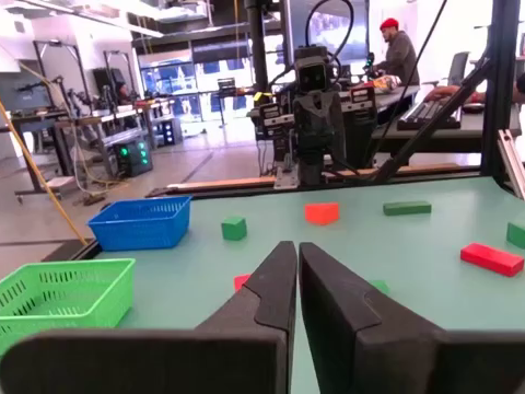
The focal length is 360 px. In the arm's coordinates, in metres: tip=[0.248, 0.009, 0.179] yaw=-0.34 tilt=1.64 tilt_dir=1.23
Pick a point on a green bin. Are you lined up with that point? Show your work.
Green bin: pixel (73, 294)
Where the gripper would land if it went straight down: below the image
Error right in the image ≈ -0.273 m
Error up in the image ≈ 0.294 m
Image right, in the arm's axes = (cos(yaw), sin(yaw)) = (cos(-0.34), sin(-0.34)) = (0.943, -0.333)
Image up, in the arm's axes = (-sin(yaw), cos(yaw)) = (0.333, 0.943)
Move = error right * image right + error up * image up = -0.273 * (0.943, -0.333) + 0.294 * (0.333, 0.943) = (-0.160, 0.368) m
Goal = tip + move = (0.248, 0.009) + (-0.160, 0.368) = (0.088, 0.377) m
Distance to move = sqrt((-0.160)^2 + 0.368^2) = 0.401 m
Lined up (within 0.02 m)? 0.401 >= 0.02, so no
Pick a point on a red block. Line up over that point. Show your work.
Red block: pixel (489, 257)
Where the gripper would land if it went straight down: below the image
Error right in the image ≈ 0.249 m
Error up in the image ≈ 0.298 m
Image right, in the arm's axes = (cos(yaw), sin(yaw)) = (cos(-0.34), sin(-0.34)) = (0.943, -0.333)
Image up, in the arm's axes = (-sin(yaw), cos(yaw)) = (0.333, 0.943)
Move = error right * image right + error up * image up = 0.249 * (0.943, -0.333) + 0.298 * (0.333, 0.943) = (0.334, 0.198) m
Goal = tip + move = (0.248, 0.009) + (0.334, 0.198) = (0.582, 0.207) m
Distance to move = sqrt(0.334^2 + 0.198^2) = 0.388 m
Already lined up (within 0.02 m)? 0.388 >= 0.02, so no
